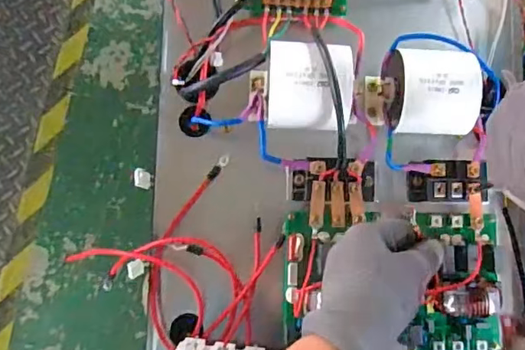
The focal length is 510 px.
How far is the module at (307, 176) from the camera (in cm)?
48.9
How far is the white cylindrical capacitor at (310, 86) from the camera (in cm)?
46.2
